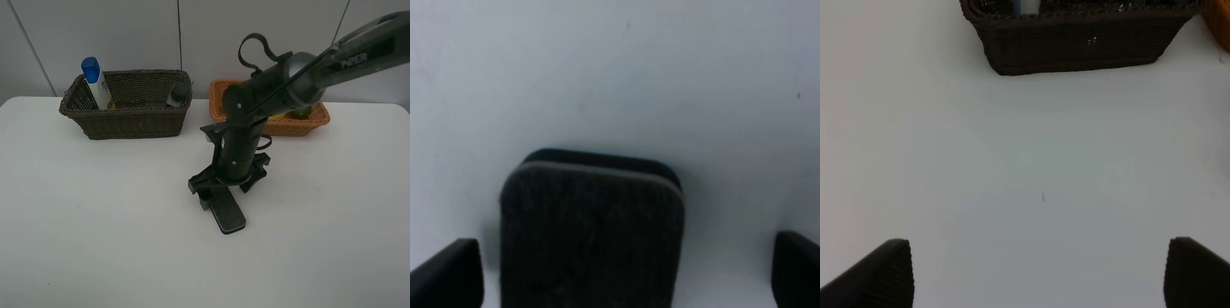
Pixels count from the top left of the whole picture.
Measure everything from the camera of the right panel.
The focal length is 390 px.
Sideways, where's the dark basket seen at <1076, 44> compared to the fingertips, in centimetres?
Centering the tool tip on the dark basket seen at <1076, 44> calls for a sideways translation of 6.0 centimetres right.

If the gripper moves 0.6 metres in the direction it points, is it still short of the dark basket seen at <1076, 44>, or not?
No

